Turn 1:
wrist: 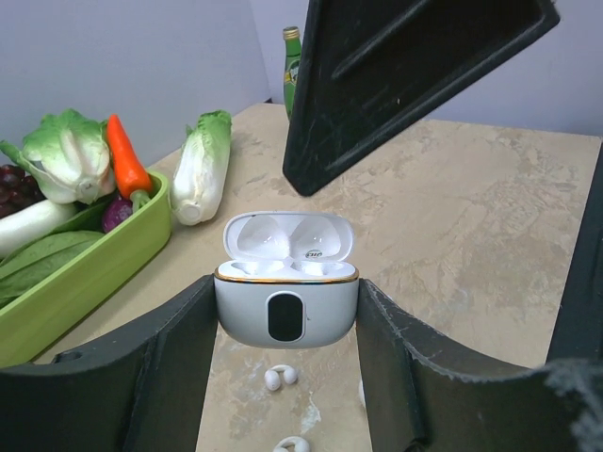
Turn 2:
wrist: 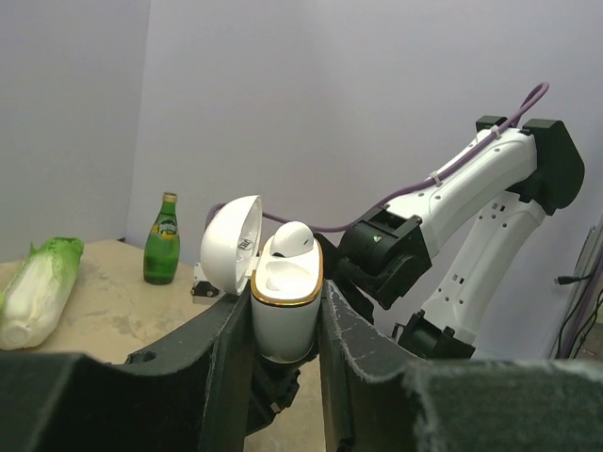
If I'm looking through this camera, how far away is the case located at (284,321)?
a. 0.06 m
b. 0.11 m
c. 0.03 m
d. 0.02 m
b
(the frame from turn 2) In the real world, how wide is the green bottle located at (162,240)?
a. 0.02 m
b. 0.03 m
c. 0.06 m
c
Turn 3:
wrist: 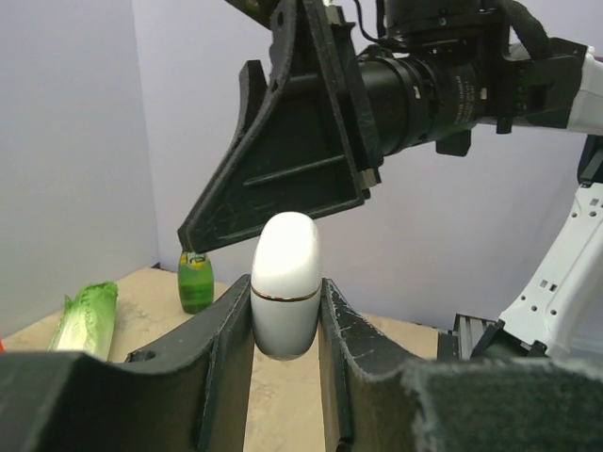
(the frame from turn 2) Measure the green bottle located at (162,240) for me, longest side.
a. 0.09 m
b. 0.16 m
b
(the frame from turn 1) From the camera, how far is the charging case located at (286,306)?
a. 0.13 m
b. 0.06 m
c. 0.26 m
a
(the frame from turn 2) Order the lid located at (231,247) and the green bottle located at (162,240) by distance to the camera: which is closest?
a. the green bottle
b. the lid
b
